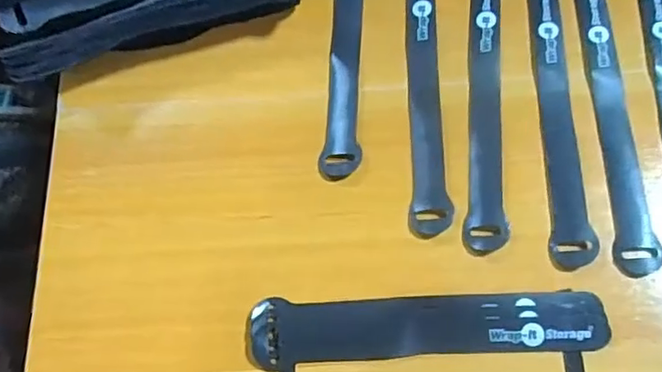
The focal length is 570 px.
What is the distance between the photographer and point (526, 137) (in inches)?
14.33

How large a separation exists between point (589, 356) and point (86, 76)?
0.373m

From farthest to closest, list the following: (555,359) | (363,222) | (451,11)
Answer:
(451,11), (363,222), (555,359)

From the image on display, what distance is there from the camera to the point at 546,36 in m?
0.389

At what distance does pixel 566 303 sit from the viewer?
32.2 cm

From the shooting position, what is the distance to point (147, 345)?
34.4 cm

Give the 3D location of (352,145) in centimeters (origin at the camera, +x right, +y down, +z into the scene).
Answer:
(1.4, -2.7, 37.4)

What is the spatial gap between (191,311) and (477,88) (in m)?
0.233

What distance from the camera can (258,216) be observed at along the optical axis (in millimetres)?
368

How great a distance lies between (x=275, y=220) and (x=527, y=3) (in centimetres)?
23.4

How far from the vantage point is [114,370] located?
1.114 feet

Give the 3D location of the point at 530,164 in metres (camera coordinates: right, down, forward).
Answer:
(0.127, -0.014, 0.358)

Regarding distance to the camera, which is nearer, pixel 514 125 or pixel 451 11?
pixel 514 125

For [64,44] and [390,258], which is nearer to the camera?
[390,258]

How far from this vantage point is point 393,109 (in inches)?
14.98

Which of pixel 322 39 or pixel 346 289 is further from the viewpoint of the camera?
pixel 322 39

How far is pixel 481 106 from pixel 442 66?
0.131 ft

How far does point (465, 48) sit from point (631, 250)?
170 millimetres

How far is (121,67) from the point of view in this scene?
0.417 meters

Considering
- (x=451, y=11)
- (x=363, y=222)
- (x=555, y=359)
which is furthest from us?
(x=451, y=11)

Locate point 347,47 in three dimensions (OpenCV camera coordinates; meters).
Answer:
(0.012, -0.098, 0.404)

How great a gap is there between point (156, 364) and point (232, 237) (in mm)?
86

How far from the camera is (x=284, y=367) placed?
0.331 meters
